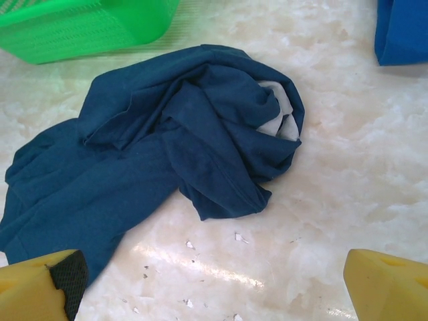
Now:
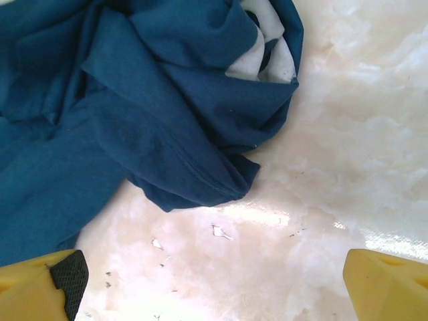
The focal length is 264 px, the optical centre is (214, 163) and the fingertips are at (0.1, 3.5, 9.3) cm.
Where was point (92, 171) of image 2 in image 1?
[151, 184]
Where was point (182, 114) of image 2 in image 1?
[232, 150]
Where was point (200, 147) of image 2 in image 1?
[241, 172]
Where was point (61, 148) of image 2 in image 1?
[132, 165]
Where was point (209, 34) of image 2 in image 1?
[256, 107]
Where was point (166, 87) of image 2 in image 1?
[224, 133]
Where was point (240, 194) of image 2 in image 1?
[260, 207]
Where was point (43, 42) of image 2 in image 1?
[144, 95]
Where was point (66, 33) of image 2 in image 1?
[159, 92]
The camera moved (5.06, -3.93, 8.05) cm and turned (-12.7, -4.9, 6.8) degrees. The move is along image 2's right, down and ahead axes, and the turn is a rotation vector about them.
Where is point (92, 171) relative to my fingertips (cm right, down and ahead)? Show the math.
In image 1: (151, 184)
Lens distortion: small
Without the rotation = (151, 184) rotated by (12.7, 4.9, -6.8) degrees = (174, 131)
Disparity in x = 174 - 92 = 82 px
Pixels from centre = 174 - 214 = -40 px
Depth = (focal length * move right - pixels from centre * move ahead) / disparity = (264 * 5.06 - (-40) * 8.05) / 82 = (1335.84 - (-322)) / 82 = 1657.84 / 82 = 20.2 cm
Right of the camera = (x - centre x) * depth / focal length = (92 - 214) * 20.2 / 264 = -9.3 cm
Down from the camera = (y - centre y) * depth / focal length = (171 - 163) * 20.2 / 264 = 0.6 cm
From the fingertips = (right, down, depth) - fingertips = (-9.3, 0.6, 20.2) - (0.1, 3.5, 9.3) = (-9.4, -2.9, 10.9) cm
Between the fingers? no
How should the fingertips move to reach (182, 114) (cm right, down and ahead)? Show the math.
In image 1: (232, 150)
Lens distortion: small
Without the rotation = (232, 150) rotated by (12.7, 4.9, -6.8) degrees = (251, 86)
Disparity in x = 251 - 182 = 69 px
Pixels from centre = 251 - 214 = 37 px
Depth = (focal length * move right - pixels from centre * move ahead) / disparity = (264 * 5.06 - 37 * 8.05) / 69 = (1335.84 - 297.85) / 69 = 1037.99 / 69 = 15.0 cm
Right of the camera = (x - centre x) * depth / focal length = (182 - 214) * 15.0 / 264 = -1.8 cm
Down from the camera = (y - centre y) * depth / focal length = (114 - 163) * 15.0 / 264 = -2.8 cm
From the fingertips = (right, down, depth) - fingertips = (-1.8, -2.8, 15.0) - (0.1, 3.5, 9.3) = (-1.9, -6.3, 5.7) cm
Between the fingers? no
